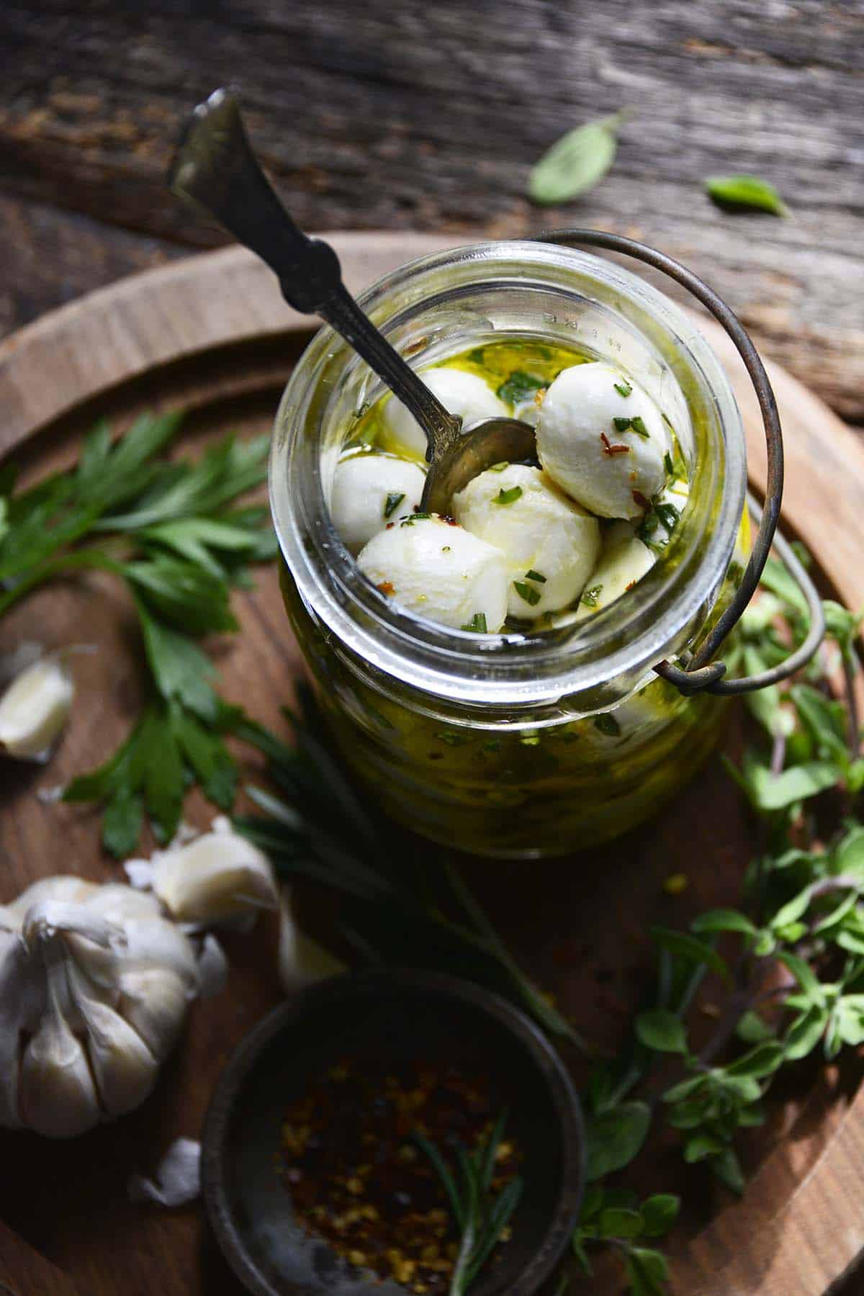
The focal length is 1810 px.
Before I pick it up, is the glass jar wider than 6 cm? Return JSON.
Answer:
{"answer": true}
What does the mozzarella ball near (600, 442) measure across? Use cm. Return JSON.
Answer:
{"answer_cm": 3.0}
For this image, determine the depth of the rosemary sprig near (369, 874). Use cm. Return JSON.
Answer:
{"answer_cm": 42.3}
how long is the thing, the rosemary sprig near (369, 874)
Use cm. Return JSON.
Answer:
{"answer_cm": 11.3}
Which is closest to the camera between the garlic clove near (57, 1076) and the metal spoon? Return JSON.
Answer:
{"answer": "metal spoon"}
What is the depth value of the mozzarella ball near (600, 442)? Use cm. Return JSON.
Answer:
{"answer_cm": 33.6}
